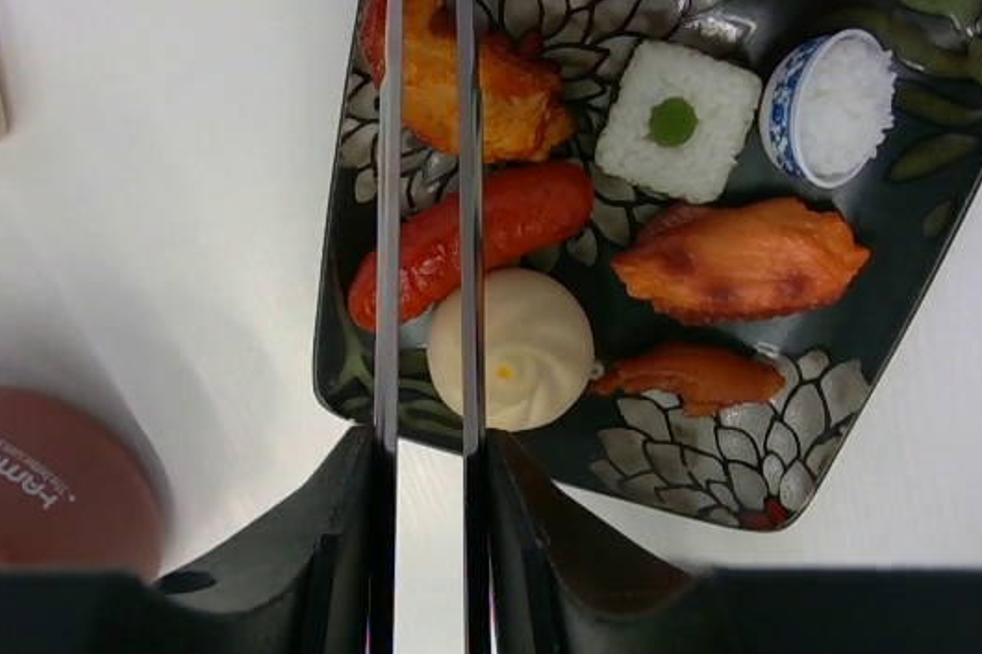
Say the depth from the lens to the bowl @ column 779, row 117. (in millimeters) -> Estimated at 199 millimeters.
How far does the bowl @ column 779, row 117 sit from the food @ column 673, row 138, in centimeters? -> Looks like 2.9 centimeters.
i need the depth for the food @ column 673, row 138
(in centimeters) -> It's roughly 21.5 centimeters from the lens.
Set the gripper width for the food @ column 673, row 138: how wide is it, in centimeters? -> Around 3.9 centimeters across.
